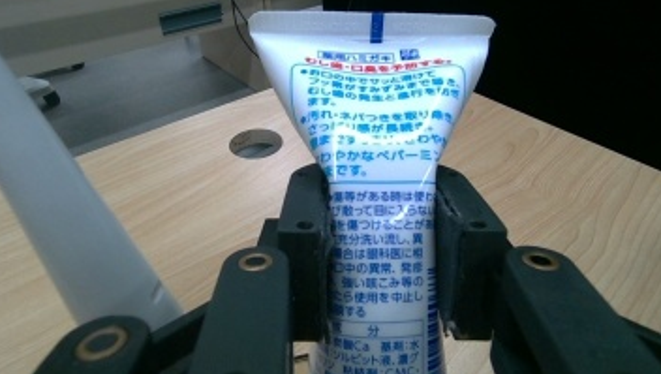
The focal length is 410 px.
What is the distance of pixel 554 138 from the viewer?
394mm

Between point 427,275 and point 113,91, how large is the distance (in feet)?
5.919

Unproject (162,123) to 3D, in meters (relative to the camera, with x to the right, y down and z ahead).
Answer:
(-0.593, -0.226, 1.433)

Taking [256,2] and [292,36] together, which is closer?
[292,36]

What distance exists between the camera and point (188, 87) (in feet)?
5.376

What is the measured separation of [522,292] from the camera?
2.52 inches

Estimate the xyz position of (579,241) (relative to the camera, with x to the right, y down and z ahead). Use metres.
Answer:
(0.179, 0.039, 0.292)

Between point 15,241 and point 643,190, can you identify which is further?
point 643,190

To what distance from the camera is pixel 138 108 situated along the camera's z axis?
151.1 cm

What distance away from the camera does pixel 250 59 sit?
1.584 metres

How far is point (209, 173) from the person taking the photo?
34.7 centimetres

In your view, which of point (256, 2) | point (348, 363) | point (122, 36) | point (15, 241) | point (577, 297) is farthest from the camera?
point (256, 2)

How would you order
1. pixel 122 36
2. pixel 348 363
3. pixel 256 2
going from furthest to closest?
pixel 256 2
pixel 122 36
pixel 348 363

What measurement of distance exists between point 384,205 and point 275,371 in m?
0.046

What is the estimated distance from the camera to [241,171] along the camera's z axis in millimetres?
350

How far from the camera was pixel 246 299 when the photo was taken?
6.2 cm

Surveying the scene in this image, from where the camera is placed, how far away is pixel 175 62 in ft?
5.940

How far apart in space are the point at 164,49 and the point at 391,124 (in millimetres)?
2108

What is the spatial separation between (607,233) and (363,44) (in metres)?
0.288

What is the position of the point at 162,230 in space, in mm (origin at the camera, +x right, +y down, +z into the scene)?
(-122, 31, 297)

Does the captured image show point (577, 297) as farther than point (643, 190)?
No

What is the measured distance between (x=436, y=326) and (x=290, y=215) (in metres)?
0.039

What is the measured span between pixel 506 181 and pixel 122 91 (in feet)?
5.387
